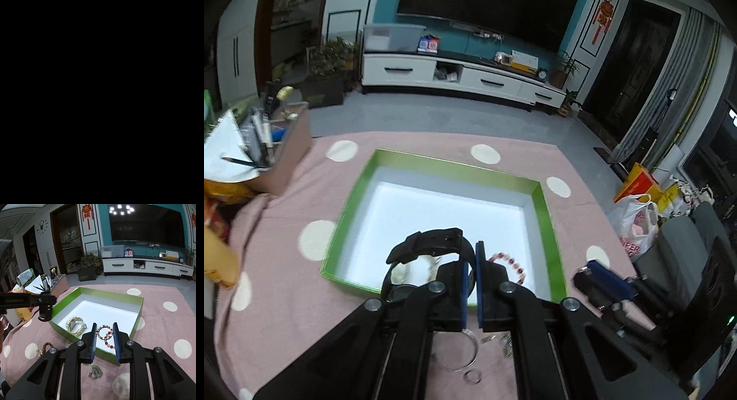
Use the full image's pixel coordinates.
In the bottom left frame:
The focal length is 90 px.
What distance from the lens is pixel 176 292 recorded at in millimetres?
370

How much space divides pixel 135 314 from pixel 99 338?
152mm

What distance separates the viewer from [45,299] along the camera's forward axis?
14.2cm

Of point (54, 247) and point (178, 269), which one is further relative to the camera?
point (54, 247)

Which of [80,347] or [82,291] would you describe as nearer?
[80,347]

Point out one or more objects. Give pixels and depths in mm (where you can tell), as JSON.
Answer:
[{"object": "red bead bracelet", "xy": [109, 343]}, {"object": "pale gold watch", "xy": [75, 325], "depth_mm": 316}, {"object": "brown bead string", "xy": [46, 346]}, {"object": "pink cloth", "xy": [167, 324], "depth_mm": 241}, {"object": "ring-shaped bracelet", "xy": [104, 330]}, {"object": "silver chain", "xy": [94, 370]}]

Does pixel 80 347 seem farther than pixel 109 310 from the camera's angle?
No

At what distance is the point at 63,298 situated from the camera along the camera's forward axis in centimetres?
50.6

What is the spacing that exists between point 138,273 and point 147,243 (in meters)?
0.71

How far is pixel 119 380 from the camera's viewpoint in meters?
0.15

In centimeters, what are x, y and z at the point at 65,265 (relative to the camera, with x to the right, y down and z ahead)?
(-112.4, -124.5, 290.1)

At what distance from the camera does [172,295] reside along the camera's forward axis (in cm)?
35.9

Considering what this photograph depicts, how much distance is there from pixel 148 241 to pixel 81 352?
2.08 m

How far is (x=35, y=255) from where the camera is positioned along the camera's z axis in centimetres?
306.9

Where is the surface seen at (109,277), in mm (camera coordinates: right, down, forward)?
(231, -498, 1820)

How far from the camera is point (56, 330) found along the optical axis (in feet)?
0.98

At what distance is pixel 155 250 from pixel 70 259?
9.216 feet

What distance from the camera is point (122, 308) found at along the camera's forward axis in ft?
1.12
